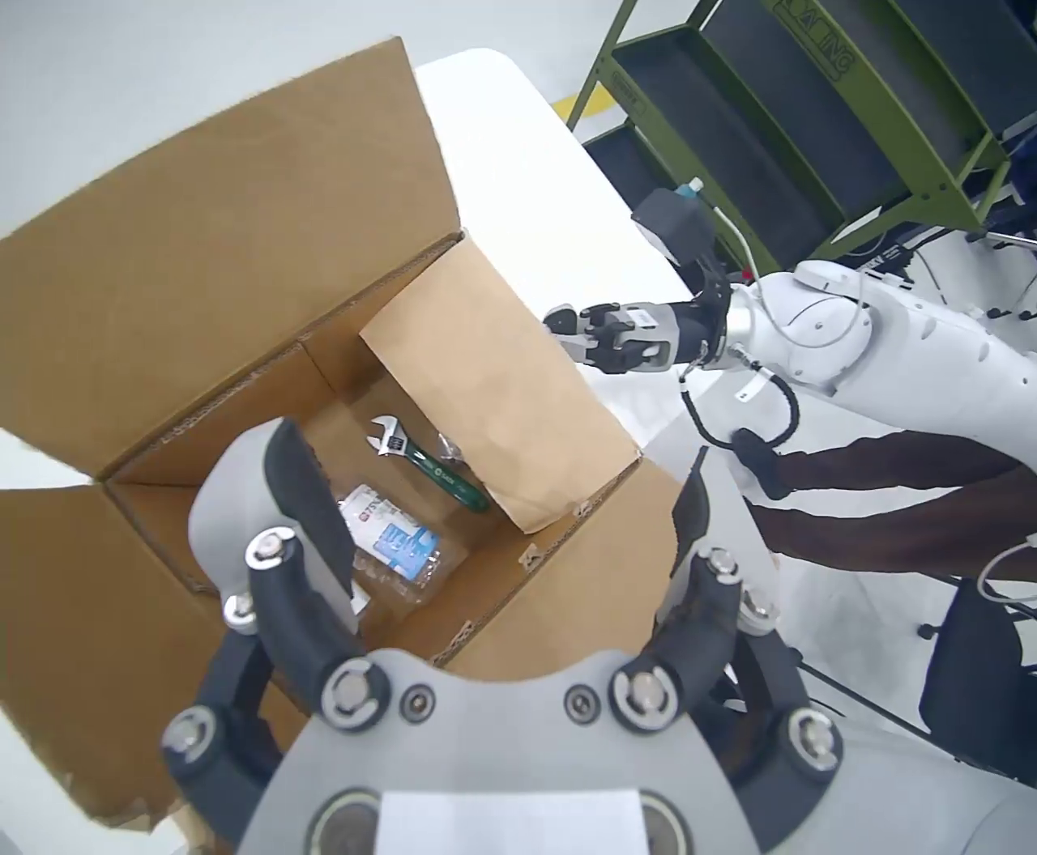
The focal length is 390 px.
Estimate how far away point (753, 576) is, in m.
0.083
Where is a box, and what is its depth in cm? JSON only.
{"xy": [203, 292], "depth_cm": 20.3}
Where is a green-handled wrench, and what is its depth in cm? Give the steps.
Pixel: (394, 440)
Edge pixels: (383, 432), (474, 511)
Apparent size = √((474 - 383)² + (511 - 432)²) = 121 px
Physical size ≈ 13.1 cm
Distance = focal length × physical size / apparent size = 390 × 13.1 / 121 = 42.2 cm
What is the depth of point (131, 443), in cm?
21.8
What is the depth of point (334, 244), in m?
0.241
